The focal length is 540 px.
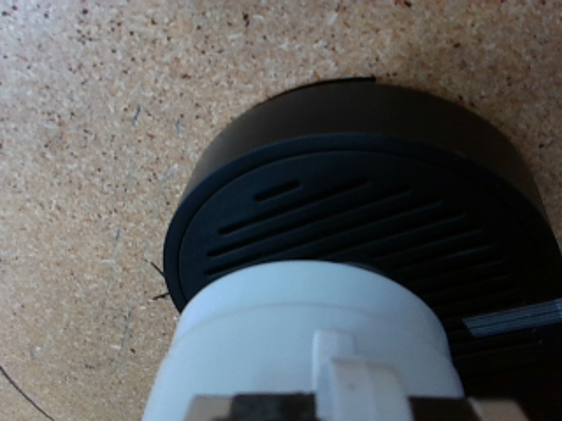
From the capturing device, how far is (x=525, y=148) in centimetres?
15.9

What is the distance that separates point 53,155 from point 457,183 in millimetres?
133

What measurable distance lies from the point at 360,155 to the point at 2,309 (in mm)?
197

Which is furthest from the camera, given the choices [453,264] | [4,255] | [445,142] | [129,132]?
[4,255]

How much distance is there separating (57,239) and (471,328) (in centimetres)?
15.6

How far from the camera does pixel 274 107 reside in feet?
0.495

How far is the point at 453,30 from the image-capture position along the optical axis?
140mm

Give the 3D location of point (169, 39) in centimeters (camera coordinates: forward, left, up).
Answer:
(15.2, 3.4, 4.8)

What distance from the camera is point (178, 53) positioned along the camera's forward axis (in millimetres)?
154

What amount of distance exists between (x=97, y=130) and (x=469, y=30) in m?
0.116

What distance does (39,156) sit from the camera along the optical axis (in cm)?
18.6

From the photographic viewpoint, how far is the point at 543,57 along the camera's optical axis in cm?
14.2

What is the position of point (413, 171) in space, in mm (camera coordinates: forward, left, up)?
(133, -31, 10)

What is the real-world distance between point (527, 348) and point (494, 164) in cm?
7.0

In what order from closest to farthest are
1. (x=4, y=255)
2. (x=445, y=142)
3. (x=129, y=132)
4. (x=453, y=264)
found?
(x=445, y=142) → (x=453, y=264) → (x=129, y=132) → (x=4, y=255)

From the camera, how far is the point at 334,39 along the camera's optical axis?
146 mm

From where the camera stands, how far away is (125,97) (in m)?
0.166

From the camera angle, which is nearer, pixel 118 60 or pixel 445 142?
pixel 445 142

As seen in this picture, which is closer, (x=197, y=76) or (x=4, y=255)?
(x=197, y=76)

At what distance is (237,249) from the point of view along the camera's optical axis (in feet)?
0.523

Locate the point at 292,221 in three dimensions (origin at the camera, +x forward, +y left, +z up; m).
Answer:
(0.150, -0.001, -0.003)

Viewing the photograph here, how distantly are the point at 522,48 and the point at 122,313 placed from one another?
187mm
